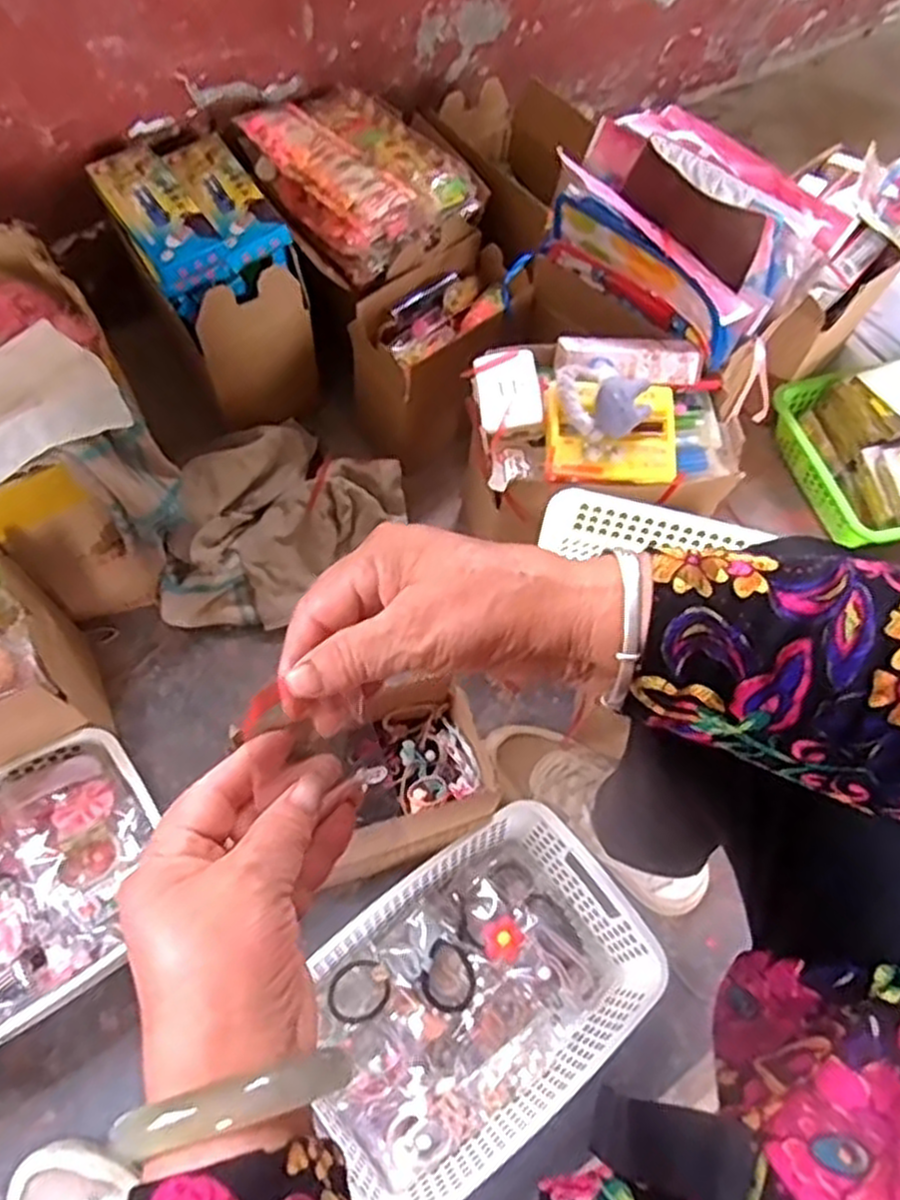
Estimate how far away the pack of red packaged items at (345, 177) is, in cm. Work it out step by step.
Edge pixels: (259, 108), (405, 271)
True size: about 24.9 cm
Apparent size = sqrt((405 - 259)^2 + (271 - 108)^2) = 219 px
Focal length: about 790 px
Depth = focal length * true size / apparent size = 790 * 24.9 / 219 = 89.8 cm
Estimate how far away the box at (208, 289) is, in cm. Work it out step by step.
Edge pixels: (144, 141), (301, 418)
True size: about 36.0 cm
Apparent size = sqrt((301 - 144)^2 + (418 - 141)^2) = 318 px
Depth = focal length * true size / apparent size = 790 * 36.0 / 318 = 89.4 cm
